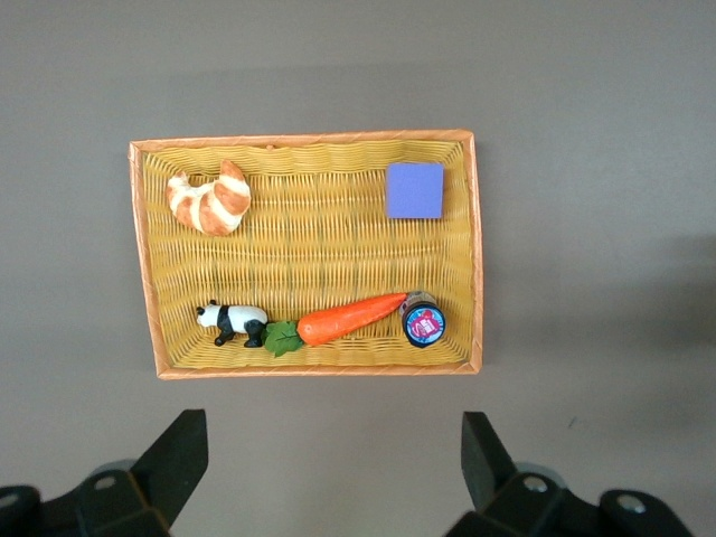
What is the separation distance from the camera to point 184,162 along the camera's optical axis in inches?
20.63

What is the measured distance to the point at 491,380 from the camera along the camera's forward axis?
58.2cm

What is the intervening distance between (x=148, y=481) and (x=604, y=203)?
0.589 meters

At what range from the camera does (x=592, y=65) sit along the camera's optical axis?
53.0cm

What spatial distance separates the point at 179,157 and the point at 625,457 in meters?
0.706

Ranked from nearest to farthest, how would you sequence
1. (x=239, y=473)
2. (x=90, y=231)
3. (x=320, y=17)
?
1. (x=320, y=17)
2. (x=90, y=231)
3. (x=239, y=473)

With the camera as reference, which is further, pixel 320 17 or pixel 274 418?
pixel 274 418

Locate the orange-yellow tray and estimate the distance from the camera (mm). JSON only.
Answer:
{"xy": [476, 252], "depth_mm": 493}

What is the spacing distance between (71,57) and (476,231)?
1.784 feet

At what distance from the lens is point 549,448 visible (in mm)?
593

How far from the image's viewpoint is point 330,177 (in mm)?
548

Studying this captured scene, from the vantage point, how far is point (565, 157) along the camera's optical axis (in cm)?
54.4

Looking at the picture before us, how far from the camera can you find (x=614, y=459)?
59.3 centimetres

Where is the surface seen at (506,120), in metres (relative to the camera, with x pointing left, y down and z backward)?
(-0.181, -0.191, -0.540)

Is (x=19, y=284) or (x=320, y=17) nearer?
(x=320, y=17)

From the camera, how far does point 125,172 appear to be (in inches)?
21.90

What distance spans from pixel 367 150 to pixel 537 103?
22.6 cm

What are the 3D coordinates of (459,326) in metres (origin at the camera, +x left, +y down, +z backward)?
(-0.120, 0.065, -0.532)
